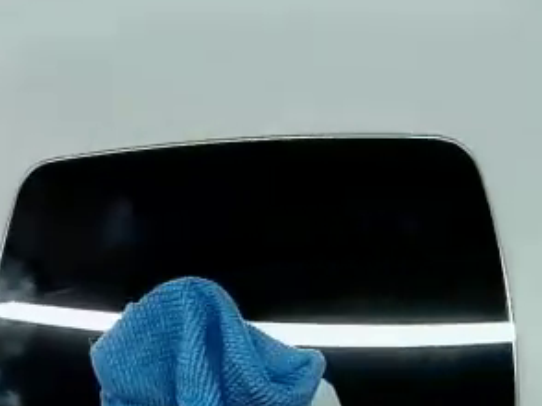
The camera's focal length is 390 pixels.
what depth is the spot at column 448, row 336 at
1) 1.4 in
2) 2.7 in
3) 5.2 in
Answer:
3) 5.2 in
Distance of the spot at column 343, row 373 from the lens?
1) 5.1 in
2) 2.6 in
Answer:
1) 5.1 in
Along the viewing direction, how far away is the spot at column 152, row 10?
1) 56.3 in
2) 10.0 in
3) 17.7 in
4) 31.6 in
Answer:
2) 10.0 in
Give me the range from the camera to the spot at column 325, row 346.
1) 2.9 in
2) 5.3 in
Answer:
2) 5.3 in
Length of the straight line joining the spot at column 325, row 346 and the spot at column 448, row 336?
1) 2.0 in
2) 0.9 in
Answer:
1) 2.0 in
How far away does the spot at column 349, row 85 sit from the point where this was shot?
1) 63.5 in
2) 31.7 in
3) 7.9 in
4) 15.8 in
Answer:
3) 7.9 in
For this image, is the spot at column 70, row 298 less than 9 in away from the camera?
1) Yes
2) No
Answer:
1) Yes
